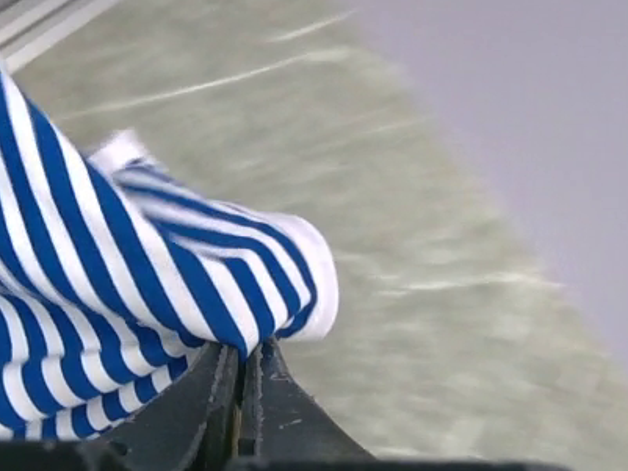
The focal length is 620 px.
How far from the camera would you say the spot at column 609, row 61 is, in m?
Around 0.455 m

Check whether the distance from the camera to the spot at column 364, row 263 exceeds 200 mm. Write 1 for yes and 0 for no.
1

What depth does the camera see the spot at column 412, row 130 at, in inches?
Around 22.3 in

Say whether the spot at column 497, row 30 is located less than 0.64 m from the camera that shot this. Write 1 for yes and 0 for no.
1

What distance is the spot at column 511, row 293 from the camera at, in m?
Around 0.591 m

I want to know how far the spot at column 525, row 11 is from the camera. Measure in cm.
Around 47.2 cm

